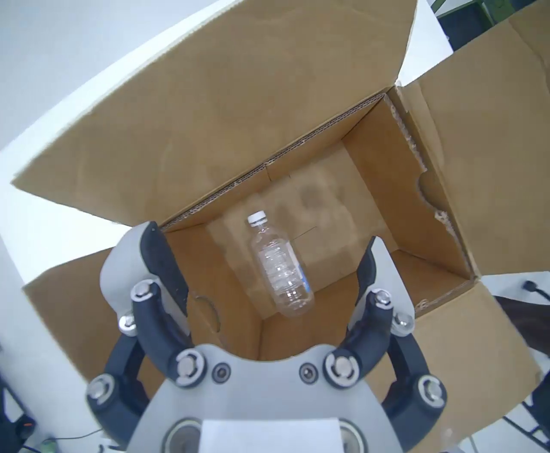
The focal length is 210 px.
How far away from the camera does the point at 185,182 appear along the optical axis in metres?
0.189

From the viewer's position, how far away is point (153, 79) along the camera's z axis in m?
0.111

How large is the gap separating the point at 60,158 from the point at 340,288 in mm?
380

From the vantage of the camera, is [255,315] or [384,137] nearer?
[384,137]

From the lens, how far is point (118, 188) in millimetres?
161

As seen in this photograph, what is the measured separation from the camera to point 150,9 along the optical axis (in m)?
0.407

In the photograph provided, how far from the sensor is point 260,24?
110 mm

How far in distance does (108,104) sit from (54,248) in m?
0.473

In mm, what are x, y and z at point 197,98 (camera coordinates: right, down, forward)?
(-46, -85, 131)

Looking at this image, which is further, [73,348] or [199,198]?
[199,198]

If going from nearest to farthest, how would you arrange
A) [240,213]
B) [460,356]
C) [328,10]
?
1. [328,10]
2. [460,356]
3. [240,213]

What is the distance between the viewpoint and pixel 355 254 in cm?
37.7

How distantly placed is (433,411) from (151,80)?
0.191m

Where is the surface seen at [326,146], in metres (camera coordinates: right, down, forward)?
(0.093, -0.130, 0.324)

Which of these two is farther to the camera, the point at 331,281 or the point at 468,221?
the point at 331,281

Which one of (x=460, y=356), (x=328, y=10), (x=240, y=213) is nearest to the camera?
(x=328, y=10)

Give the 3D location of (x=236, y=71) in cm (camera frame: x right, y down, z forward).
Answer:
(-2.0, -10.0, 12.7)

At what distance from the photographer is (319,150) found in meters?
0.331

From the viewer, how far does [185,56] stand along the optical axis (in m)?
0.108

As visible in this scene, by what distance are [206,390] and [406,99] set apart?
10.79 inches

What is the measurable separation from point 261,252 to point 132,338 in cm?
27.2

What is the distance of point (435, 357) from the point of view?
20.5 cm

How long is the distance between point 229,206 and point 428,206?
0.281 m
